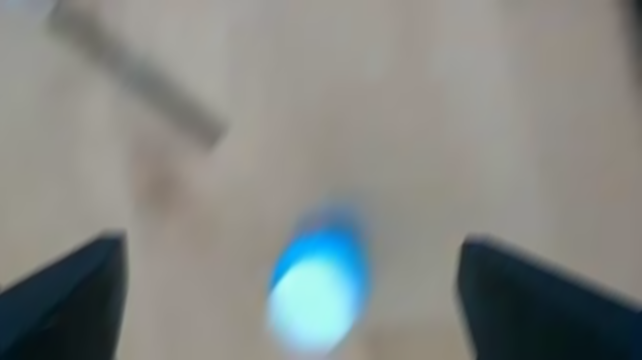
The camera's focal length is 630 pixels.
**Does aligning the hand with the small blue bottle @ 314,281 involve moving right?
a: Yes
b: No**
a

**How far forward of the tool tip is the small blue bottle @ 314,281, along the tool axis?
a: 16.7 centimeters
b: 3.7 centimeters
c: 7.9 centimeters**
c

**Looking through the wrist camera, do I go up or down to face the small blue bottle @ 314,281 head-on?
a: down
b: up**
a

